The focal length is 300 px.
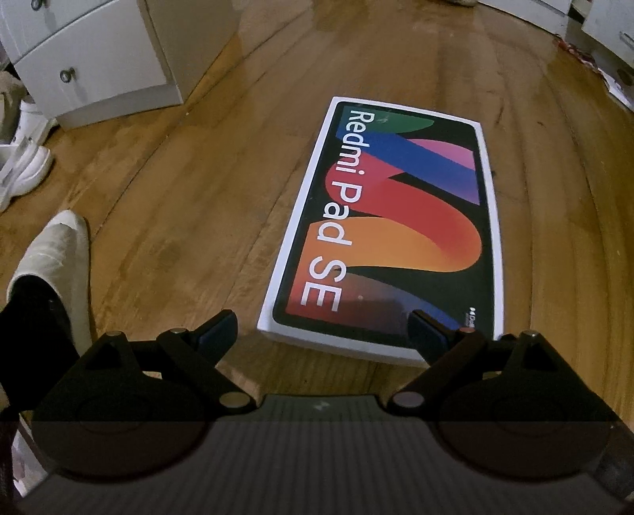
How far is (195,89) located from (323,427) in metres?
0.50

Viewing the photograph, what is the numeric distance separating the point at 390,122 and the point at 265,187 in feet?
0.48

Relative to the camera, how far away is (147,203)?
293 mm

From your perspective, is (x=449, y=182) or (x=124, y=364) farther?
(x=449, y=182)

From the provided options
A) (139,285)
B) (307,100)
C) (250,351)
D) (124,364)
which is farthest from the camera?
(307,100)

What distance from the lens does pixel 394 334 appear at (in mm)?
191

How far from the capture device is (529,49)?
0.52 m

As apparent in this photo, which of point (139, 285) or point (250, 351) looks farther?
point (139, 285)

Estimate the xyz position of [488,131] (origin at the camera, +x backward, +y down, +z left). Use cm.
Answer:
(-33.4, -15.9, -23.0)

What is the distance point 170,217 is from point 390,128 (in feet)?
0.81

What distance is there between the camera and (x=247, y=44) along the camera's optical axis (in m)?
0.47

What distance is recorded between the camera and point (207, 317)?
234mm

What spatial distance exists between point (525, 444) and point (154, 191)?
1.205ft

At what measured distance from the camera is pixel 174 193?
297 mm

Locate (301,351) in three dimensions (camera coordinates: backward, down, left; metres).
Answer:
(-0.219, 0.081, 0.015)

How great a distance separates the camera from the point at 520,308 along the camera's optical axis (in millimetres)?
225

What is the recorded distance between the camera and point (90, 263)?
0.851 ft

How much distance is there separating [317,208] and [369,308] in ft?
0.30

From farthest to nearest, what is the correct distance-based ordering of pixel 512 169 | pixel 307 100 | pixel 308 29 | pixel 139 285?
pixel 308 29 → pixel 307 100 → pixel 512 169 → pixel 139 285

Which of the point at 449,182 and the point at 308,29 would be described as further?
the point at 308,29

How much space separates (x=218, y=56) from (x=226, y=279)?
45.6cm

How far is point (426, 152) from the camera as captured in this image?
0.27 meters

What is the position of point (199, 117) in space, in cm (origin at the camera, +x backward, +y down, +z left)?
(-36.0, -18.1, 16.8)
